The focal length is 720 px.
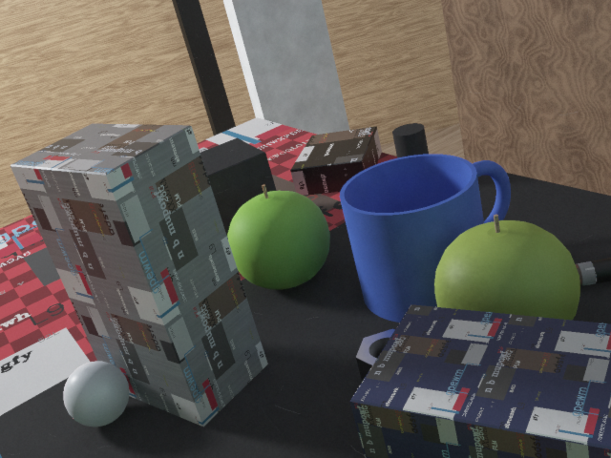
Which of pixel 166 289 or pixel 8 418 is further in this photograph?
pixel 8 418

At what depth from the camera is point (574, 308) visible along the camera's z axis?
0.393 metres

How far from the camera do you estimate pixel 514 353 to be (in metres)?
0.324

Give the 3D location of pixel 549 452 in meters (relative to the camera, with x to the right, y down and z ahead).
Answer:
(0.094, 0.086, 0.281)

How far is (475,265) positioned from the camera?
1.274 ft

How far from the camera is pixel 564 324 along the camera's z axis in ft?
1.093

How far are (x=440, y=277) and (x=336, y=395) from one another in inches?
3.63

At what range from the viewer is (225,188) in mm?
597

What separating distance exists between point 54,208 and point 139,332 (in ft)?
0.281

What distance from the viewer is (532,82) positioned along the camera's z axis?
101.1 centimetres

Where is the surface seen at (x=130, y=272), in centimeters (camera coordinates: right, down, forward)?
(-9.4, 2.3, 38.5)

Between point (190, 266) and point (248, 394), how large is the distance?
9.5 cm

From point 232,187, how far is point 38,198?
0.700 feet

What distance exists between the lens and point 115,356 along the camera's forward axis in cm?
45.0

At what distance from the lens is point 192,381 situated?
41.3 cm

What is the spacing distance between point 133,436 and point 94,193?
15.8 cm

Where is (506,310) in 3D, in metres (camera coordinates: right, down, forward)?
(0.105, 0.043, 0.380)

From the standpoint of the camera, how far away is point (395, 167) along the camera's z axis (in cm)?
50.8

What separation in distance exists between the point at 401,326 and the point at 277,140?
1.715 ft
